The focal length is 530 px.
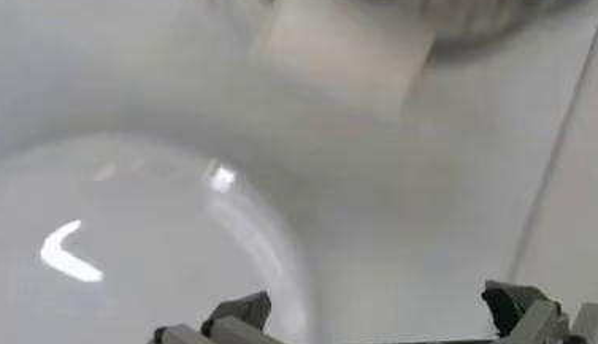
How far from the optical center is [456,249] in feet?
1.528

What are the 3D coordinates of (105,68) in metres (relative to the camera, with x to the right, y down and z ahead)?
(-0.146, -0.079, 0.418)

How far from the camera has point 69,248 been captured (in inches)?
16.31

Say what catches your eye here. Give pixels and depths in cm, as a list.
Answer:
- plate (78, 273): 41.6 cm

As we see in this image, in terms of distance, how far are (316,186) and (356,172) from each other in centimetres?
3.7

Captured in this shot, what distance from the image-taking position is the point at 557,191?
44.1 cm

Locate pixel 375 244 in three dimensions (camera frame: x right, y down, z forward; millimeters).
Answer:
(67, 63, 452)

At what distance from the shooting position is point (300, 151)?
0.440 m

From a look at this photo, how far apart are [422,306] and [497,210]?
0.370 feet

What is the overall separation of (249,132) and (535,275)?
0.876 ft

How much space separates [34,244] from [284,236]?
0.186 m

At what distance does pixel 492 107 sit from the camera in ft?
1.537

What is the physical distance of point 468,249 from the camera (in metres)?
0.467

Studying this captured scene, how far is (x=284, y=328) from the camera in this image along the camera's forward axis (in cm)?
43.8

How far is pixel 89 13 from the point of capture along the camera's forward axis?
41.6 centimetres
